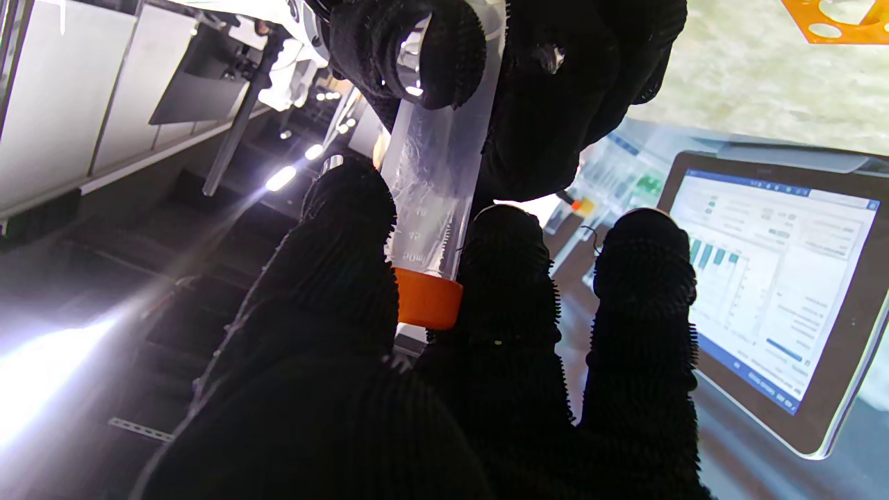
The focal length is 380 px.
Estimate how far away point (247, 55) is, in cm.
113.4
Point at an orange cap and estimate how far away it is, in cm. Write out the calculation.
Pixel: (430, 294)
Edge pixels: (418, 325), (429, 275)
Apparent span = sqrt((429 - 418)**2 + (325 - 275)**2) = 51 px
Real span ~ 1.5 cm
Depth = focal length * real span / apparent span = 380 * 1.5 / 51 = 11.2 cm
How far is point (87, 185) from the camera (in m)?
3.160
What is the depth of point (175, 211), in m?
4.530
